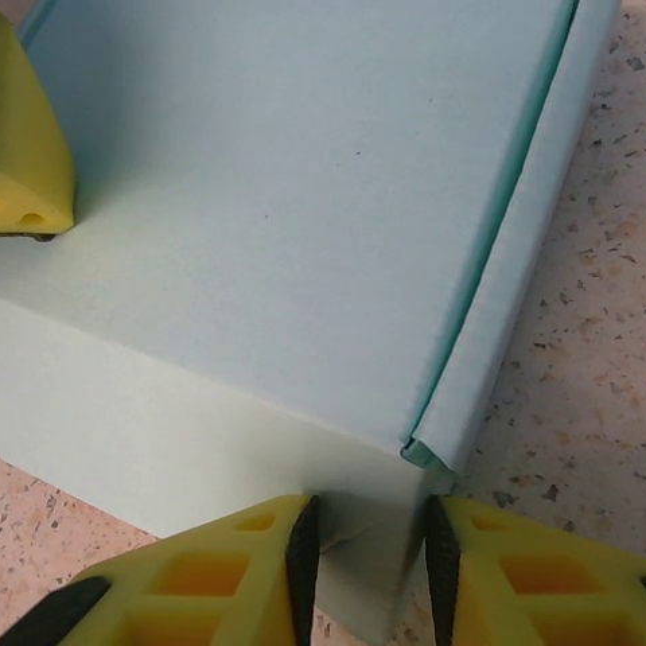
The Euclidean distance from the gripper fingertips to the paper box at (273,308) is 4 cm.
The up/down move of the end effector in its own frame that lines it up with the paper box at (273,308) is 3 cm up.
